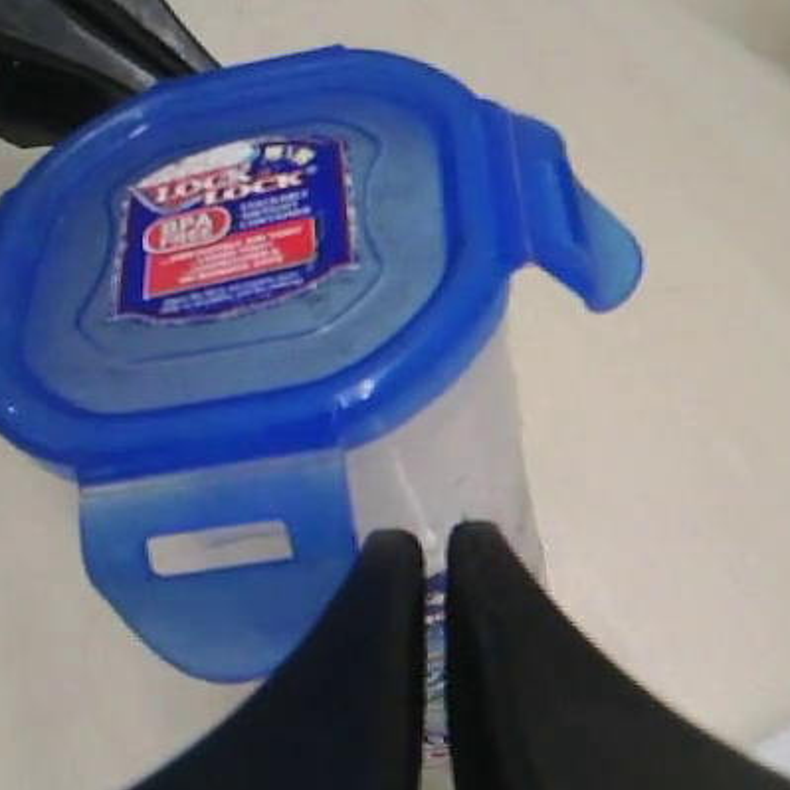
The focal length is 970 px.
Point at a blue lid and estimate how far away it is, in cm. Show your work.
Position in the image: (252, 266)
Edges: (73, 470), (450, 78)
Size in pixels = √((450 − 73)² + (470 − 78)²) = 544 px
Real size ≈ 7.9 cm
Depth = focal length × real size ÷ size in pixels = 970 × 7.9 ÷ 544 = 14.1 cm
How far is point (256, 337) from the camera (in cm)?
12.6
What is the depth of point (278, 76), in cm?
16.1
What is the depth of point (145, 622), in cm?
13.0
